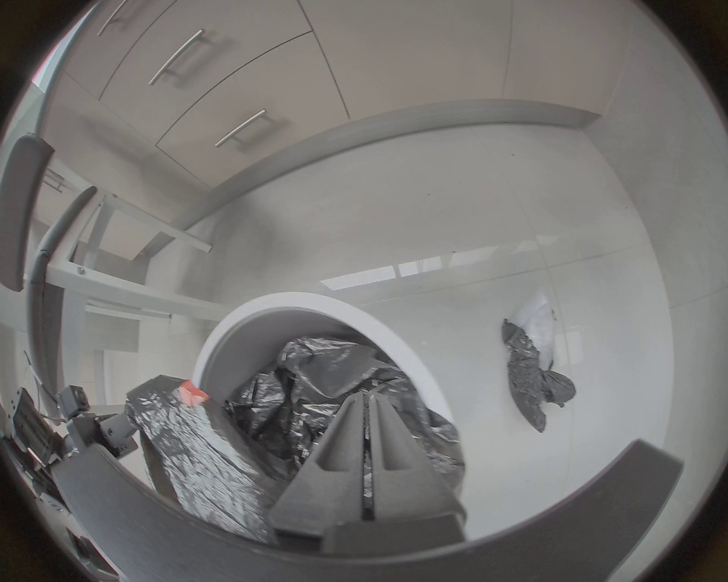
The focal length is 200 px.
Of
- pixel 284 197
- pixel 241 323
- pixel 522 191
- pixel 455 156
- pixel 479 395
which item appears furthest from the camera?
pixel 284 197

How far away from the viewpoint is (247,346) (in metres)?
0.15

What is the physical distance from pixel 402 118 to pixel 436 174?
0.19 metres

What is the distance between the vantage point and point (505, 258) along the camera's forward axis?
323mm

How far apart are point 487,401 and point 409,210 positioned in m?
0.40

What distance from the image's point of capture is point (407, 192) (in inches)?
16.07

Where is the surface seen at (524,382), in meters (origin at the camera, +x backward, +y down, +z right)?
(-0.212, 0.129, 0.227)

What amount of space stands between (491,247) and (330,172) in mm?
442

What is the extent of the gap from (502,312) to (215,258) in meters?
0.78

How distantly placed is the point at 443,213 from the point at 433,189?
0.07m

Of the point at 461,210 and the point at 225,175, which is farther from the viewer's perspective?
the point at 225,175

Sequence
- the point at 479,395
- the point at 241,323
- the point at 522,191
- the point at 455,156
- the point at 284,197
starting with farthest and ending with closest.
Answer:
the point at 284,197 > the point at 455,156 > the point at 522,191 > the point at 479,395 > the point at 241,323

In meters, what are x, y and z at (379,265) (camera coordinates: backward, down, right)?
(-0.385, -0.051, 0.032)

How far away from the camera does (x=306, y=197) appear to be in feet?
1.60

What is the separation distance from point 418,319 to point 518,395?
20.4 cm

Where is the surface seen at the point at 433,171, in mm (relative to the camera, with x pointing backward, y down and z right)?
(-405, -282, 166)

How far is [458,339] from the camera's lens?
31.8 cm

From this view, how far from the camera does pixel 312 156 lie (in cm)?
50.6

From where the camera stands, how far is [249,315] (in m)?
0.13

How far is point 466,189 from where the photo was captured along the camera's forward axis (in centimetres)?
37.2

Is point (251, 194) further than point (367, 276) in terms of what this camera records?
Yes

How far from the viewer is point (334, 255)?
1.371 feet
